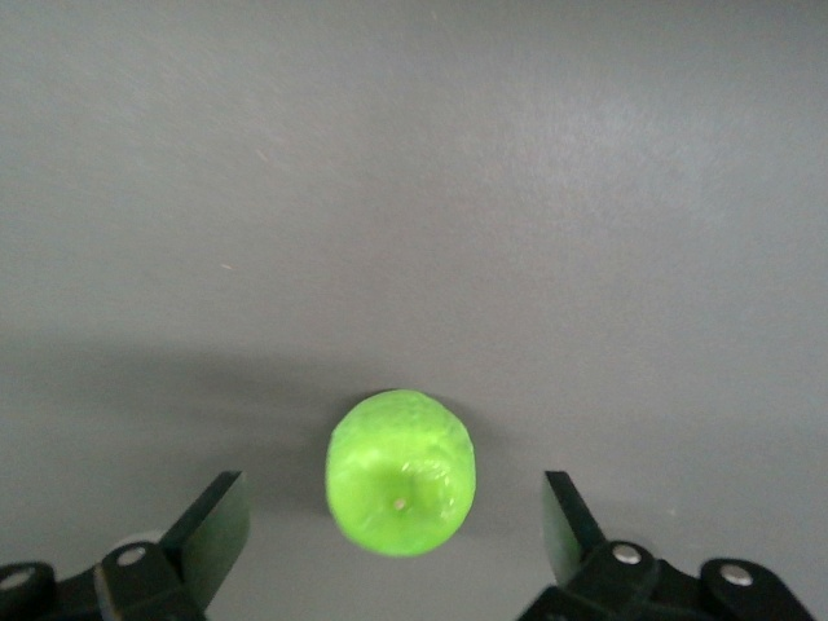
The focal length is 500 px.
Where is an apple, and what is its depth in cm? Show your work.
Location: (401, 453)
Edge pixels: (401, 390), (401, 555)
Size in the image = 555 - 390 = 165 px
True size ≈ 7.8 cm
Depth = focal length × true size / size in the image = 500 × 7.8 / 165 = 23.6 cm
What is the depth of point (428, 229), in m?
0.28
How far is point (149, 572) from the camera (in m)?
0.10
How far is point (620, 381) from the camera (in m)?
0.29
